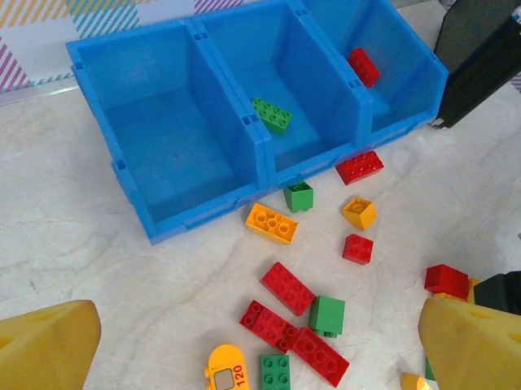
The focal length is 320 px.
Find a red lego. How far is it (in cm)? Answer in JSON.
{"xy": [365, 67], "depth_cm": 53.4}
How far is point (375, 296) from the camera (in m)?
0.421
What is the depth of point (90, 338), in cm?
8.9
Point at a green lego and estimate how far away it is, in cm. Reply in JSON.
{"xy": [271, 116], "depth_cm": 47.6}
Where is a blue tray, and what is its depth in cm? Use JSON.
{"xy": [253, 134], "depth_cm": 35.4}
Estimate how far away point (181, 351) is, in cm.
36.0
